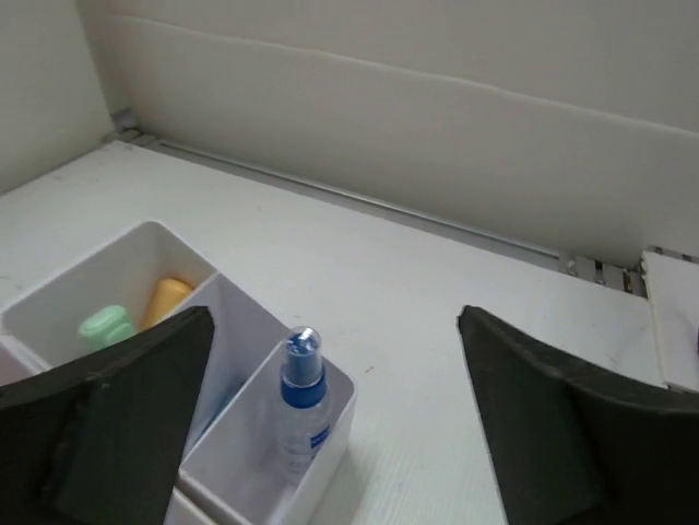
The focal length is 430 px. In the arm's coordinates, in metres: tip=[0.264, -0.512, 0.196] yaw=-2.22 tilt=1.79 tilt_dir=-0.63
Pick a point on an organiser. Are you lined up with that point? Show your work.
Organiser: pixel (232, 478)
Going straight down, the gripper lands at: (323, 522)
Offset right in the picture ≈ -0.054 m
Offset up in the picture ≈ 0.010 m
Picture right, in the arm's axes = (cos(yaw), sin(yaw)) = (cos(-2.22), sin(-2.22)) = (-0.605, -0.797)
Picture up, in the arm's axes = (-sin(yaw), cos(yaw)) = (0.797, -0.605)
Move = offset right × picture right + offset up × picture up = -0.054 × (-0.605, -0.797) + 0.010 × (0.797, -0.605) = (0.041, 0.037) m
New position = tip + move = (0.264, -0.512) + (0.041, 0.037) = (0.305, -0.475) m
Distance to move = √(0.041² + 0.037²) = 0.055 m
Lined up (within 0.02 m)? 0.055 ≥ 0.02, so no
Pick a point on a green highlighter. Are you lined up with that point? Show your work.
Green highlighter: pixel (105, 328)
Going straight down, the gripper lands at: (323, 522)
Offset right in the picture ≈ -0.112 m
Offset up in the picture ≈ 0.038 m
Picture right, in the arm's axes = (cos(yaw), sin(yaw)) = (cos(-2.22), sin(-2.22)) = (-0.605, -0.797)
Picture up, in the arm's axes = (-sin(yaw), cos(yaw)) = (0.797, -0.605)
Move = offset right × picture right + offset up × picture up = -0.112 × (-0.605, -0.797) + 0.038 × (0.797, -0.605) = (0.098, 0.066) m
New position = tip + move = (0.264, -0.512) + (0.098, 0.066) = (0.362, -0.446) m
Distance to move = √(0.098² + 0.066²) = 0.118 m
Lined up (within 0.02 m)? 0.118 ≥ 0.02, so no
